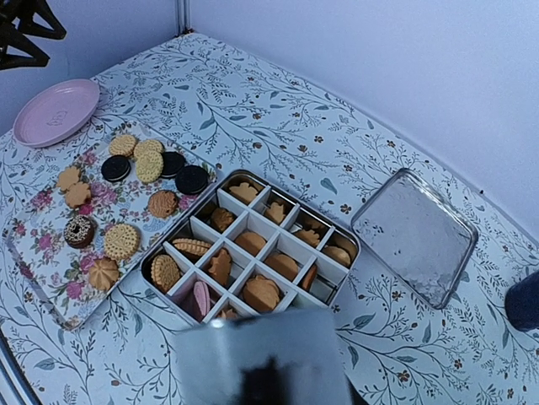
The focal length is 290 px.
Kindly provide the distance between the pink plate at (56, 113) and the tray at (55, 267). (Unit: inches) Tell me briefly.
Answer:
13.5 inches or so.
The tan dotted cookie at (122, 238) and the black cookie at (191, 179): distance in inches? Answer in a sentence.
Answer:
The distance is about 4.9 inches.
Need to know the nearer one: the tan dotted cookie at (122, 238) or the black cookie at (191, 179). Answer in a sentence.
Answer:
It's the tan dotted cookie.
